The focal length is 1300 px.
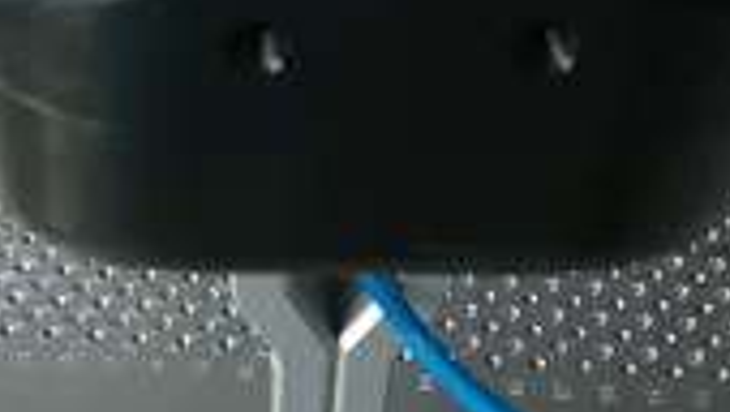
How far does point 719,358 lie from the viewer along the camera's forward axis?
0.602 meters

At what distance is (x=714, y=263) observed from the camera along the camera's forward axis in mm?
649

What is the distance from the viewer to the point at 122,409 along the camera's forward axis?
0.546m

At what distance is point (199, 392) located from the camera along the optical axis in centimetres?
55.8

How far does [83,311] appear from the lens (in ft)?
1.923

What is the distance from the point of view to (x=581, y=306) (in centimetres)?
61.9

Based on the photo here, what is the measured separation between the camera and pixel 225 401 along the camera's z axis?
1.823ft

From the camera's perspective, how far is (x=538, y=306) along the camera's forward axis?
61.6 cm

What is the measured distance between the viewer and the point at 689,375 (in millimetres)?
593
